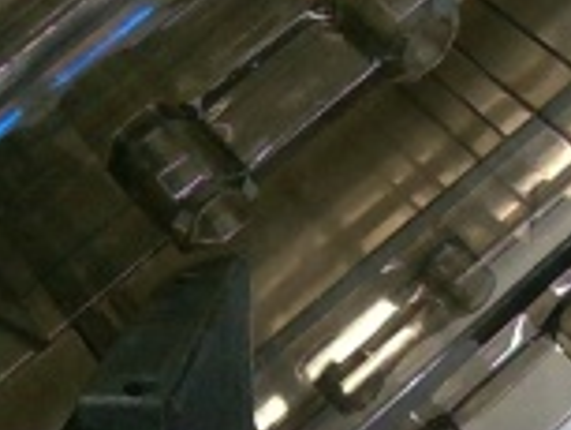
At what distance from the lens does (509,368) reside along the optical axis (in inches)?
3.45

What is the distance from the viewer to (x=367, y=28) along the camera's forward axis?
7.7cm

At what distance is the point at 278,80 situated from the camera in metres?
0.079

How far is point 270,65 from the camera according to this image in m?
0.079

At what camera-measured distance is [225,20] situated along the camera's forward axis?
0.249ft

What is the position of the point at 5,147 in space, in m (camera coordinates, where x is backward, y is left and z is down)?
(-0.070, 0.023, -0.005)

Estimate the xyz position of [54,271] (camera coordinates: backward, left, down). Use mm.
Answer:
(-84, 23, 6)

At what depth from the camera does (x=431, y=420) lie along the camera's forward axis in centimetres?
8.7

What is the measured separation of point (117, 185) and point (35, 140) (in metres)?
0.010

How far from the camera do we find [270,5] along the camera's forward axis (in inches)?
3.06

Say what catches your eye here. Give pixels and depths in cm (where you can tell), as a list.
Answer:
- clear bar handle [524,394]
- drawer box [139,84]: 7.4 cm

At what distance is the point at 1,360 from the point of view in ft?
0.258
